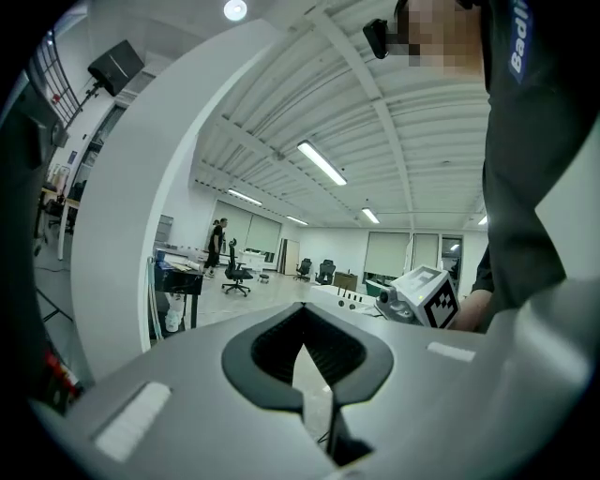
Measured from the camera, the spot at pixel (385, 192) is 116.3 inches away.
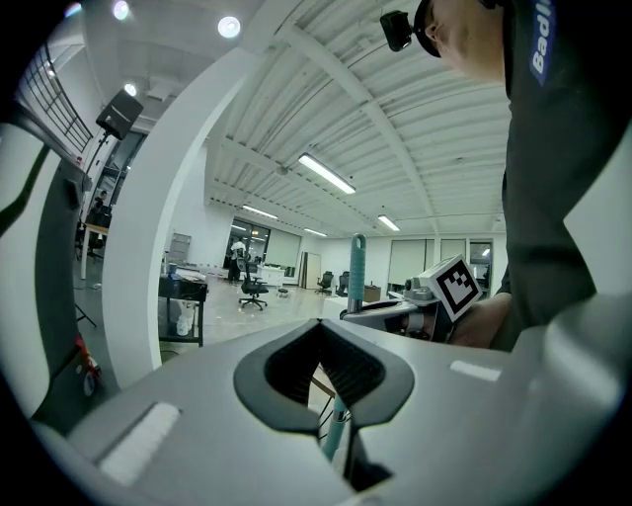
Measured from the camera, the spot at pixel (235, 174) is 119.4 inches away.
